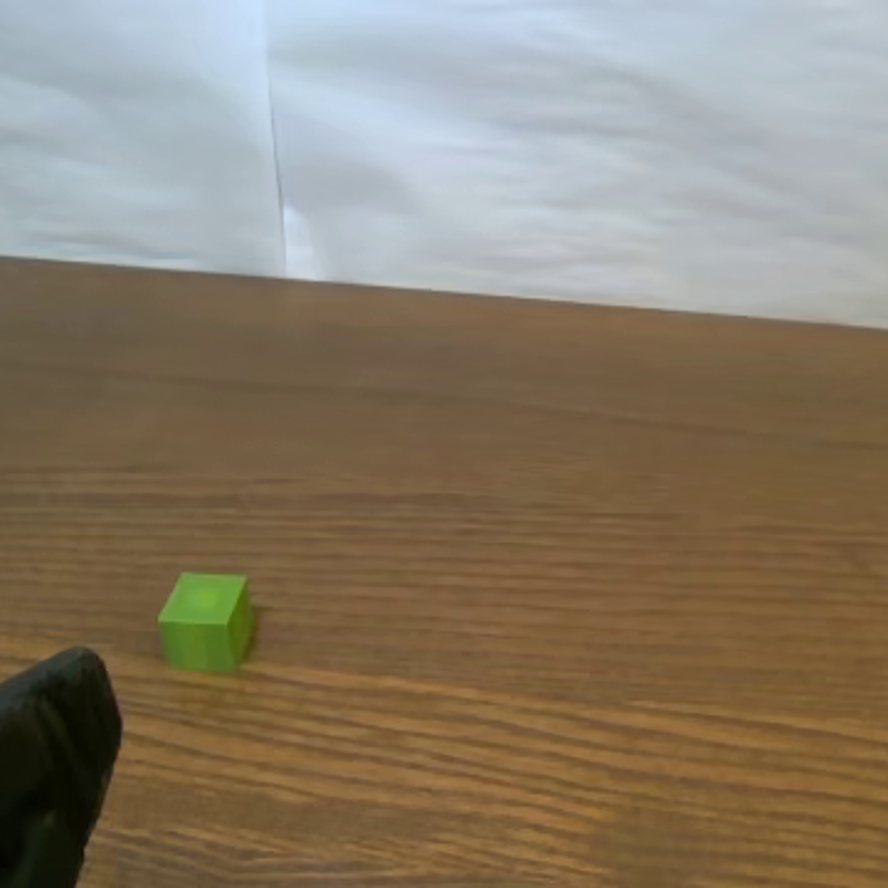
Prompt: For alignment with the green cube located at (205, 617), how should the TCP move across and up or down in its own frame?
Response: left by 4.6 in / down by 5.0 in

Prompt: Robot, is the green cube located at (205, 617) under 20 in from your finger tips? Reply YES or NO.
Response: YES

